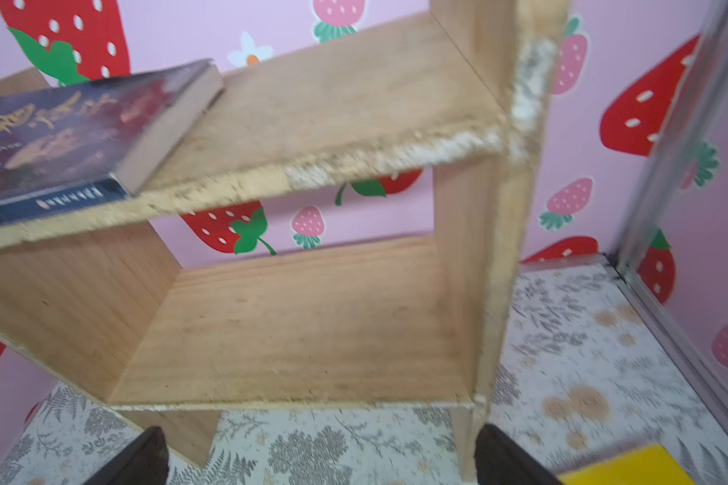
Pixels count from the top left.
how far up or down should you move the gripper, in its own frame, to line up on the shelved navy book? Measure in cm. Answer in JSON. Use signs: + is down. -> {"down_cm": -6.2}
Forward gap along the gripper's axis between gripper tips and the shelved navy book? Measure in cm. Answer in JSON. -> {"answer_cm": 13.1}
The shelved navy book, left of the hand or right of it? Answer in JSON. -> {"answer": "left"}
